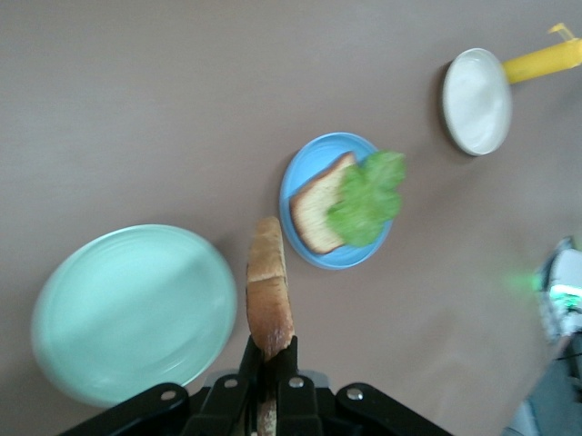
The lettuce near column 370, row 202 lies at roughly 524 mm from the camera.
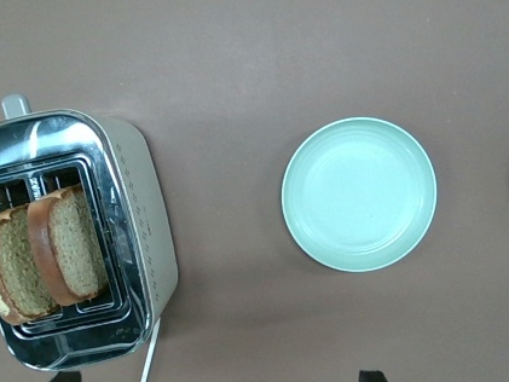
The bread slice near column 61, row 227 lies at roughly 417 mm from the camera.
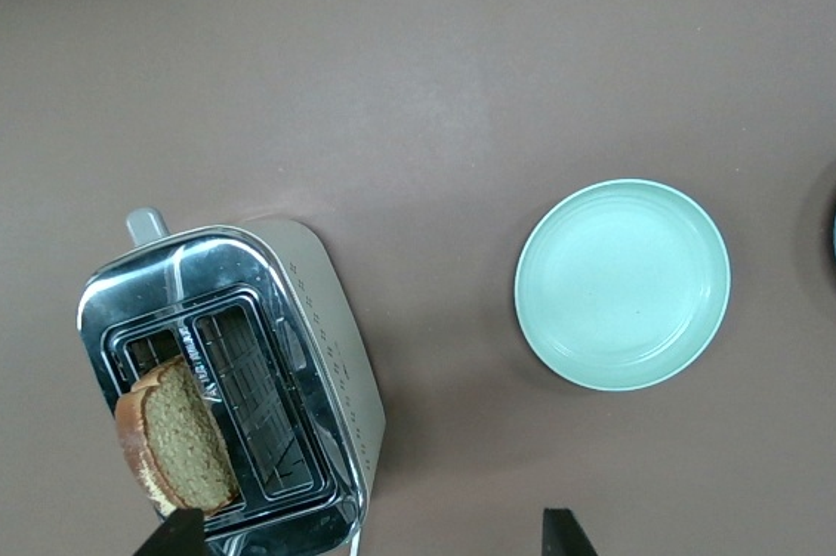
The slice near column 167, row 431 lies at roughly 372 mm from the camera.
